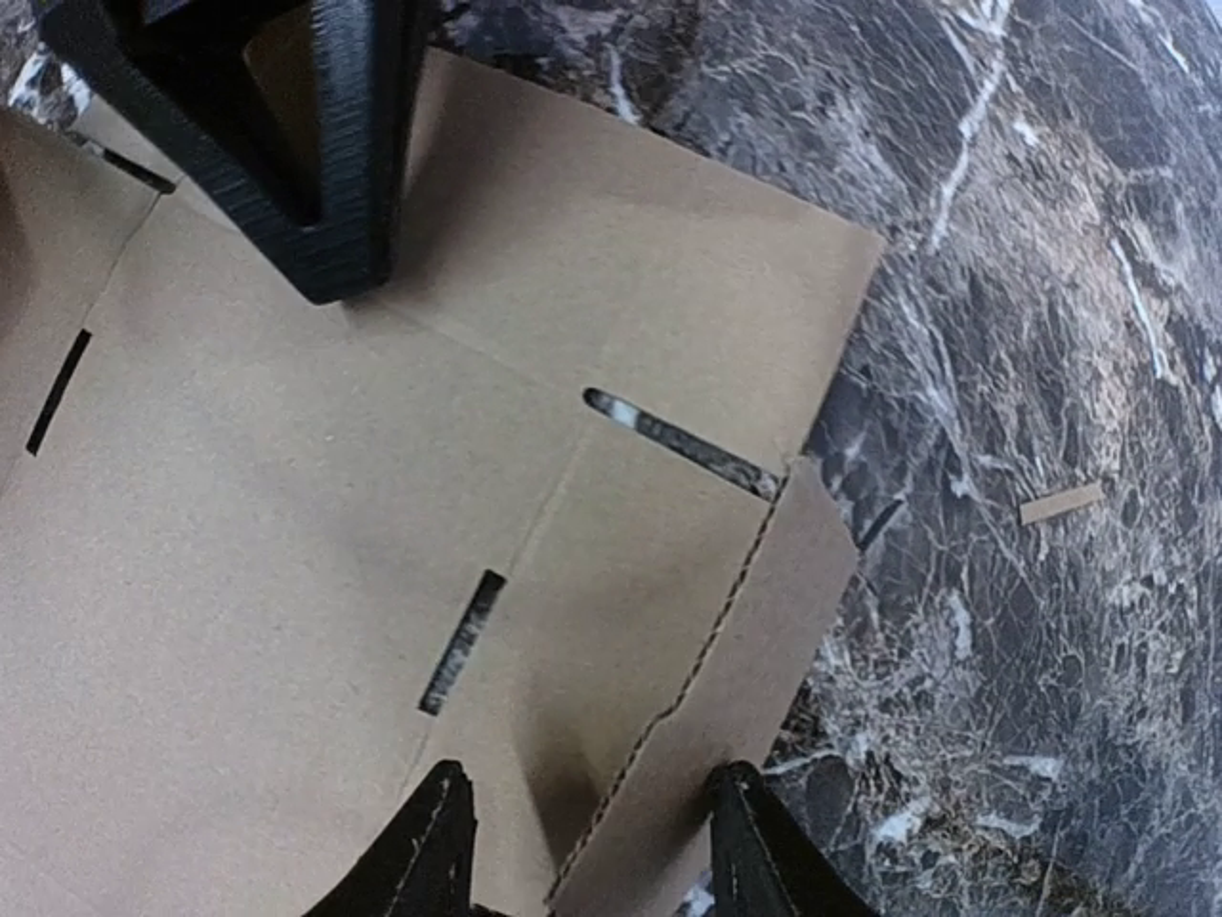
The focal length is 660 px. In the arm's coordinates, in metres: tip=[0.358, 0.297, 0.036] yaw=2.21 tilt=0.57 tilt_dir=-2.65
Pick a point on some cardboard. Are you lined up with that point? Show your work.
Cardboard: at (264, 505)
Going straight down, the gripper lands at: (595, 791)
Offset right in the picture ≈ -0.062 m
Offset up in the picture ≈ 0.046 m
Picture right, in the arm's axes = (cos(yaw), sin(yaw)) = (cos(2.21), sin(2.21)) = (-0.597, 0.803)
Picture up, in the arm's axes = (-sin(yaw), cos(yaw)) = (-0.803, -0.597)
Move = offset right × picture right + offset up × picture up = -0.062 × (-0.597, 0.803) + 0.046 × (-0.803, -0.597) = (0.000, -0.077) m
New position = tip + move = (0.358, 0.297) + (0.000, -0.077) = (0.358, 0.220) m
Length of the move = √(0.000² + (-0.077)²) = 0.077 m
Lined up (within 0.02 m)? 0.077 ≥ 0.02, so no
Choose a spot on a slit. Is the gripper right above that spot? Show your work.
Slit: at (489, 587)
Going straight down, the gripper lands at: (595, 791)
Offset right in the picture ≈ -0.018 m
Offset up in the picture ≈ 0.032 m
Picture right, in the arm's axes = (cos(yaw), sin(yaw)) = (cos(2.21), sin(2.21)) = (-0.597, 0.803)
Picture up, in the arm's axes = (-sin(yaw), cos(yaw)) = (-0.803, -0.597)
Move = offset right × picture right + offset up × picture up = -0.018 × (-0.597, 0.803) + 0.032 × (-0.803, -0.597) = (-0.015, -0.034) m
New position = tip + move = (0.358, 0.297) + (-0.015, -0.034) = (0.343, 0.263) m
Length of the move = √((-0.015)² + (-0.034)²) = 0.037 m
Lined up (within 0.02 m)? 0.037 ≥ 0.02, so no
